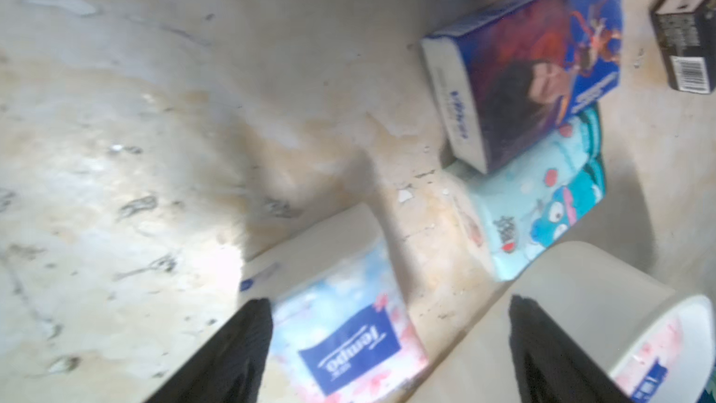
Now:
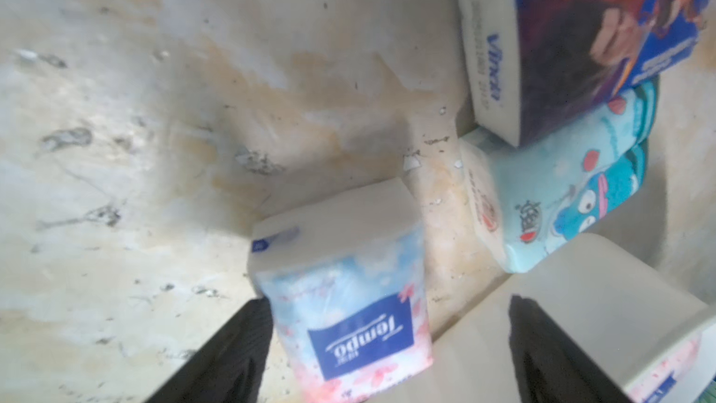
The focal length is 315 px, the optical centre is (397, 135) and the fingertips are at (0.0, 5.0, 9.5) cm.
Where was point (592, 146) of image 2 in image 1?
[550, 165]
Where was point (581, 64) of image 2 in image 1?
[524, 106]
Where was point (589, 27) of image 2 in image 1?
[525, 79]
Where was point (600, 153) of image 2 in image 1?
[558, 170]
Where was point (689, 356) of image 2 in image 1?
[672, 342]
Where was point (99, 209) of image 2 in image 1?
[160, 259]
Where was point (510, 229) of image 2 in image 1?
[491, 242]
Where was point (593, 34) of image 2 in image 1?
[529, 83]
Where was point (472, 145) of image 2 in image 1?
[452, 175]
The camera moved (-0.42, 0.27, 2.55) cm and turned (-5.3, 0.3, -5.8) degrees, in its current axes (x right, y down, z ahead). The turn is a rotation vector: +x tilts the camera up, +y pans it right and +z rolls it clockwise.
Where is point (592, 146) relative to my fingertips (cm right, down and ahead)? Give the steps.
Same point in image 1: (550, 165)
Lens distortion: small
Without the rotation = (550, 165) rotated by (5.3, -0.3, 5.8) degrees = (545, 151)
Disparity in x = 545 - 592 = -47 px
Pixels from centre = 545 - 397 = 148 px
Depth = (focal length × move right - pixels from centre × move ahead) / disparity = (315 × (-0.42) - 148 × 2.55) / (-47) = (-132.3 - 377.4) / (-47) = -509.7 / (-47) = 10.8 cm
Right of the camera = (x - centre x) × depth / focal length = (592 - 397) × 10.8 / 315 = 6.7 cm
Down from the camera = (y - centre y) × depth / focal length = (146 - 135) × 10.8 / 315 = 0.4 cm
From the fingertips = (right, down, depth) - fingertips = (6.7, 0.4, 10.8) - (0.0, 5.0, 9.5) = (6.7, -4.6, 1.3) cm
Between the fingers? no
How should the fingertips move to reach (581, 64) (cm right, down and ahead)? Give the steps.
Same point in image 1: (524, 106)
Lens distortion: small
Without the rotation = (524, 106) rotated by (5.3, -0.3, 5.8) degrees = (527, 90)
Disparity in x = 527 - 581 = -54 px
Pixels from centre = 527 - 397 = 130 px
Depth = (focal length × move right - pixels from centre × move ahead) / disparity = (315 × (-0.42) - 130 × 2.55) / (-54) = (-132.3 - 331.5) / (-54) = -463.8 / (-54) = 8.6 cm
Right of the camera ≈ 5.1 cm
Down from the camera ≈ -1.8 cm
From the fingertips = (right, down, depth) - fingertips = (5.1, -1.8, 8.6) - (0.0, 5.0, 9.5) = (5.1, -6.8, -0.9) cm
Between the fingers? no
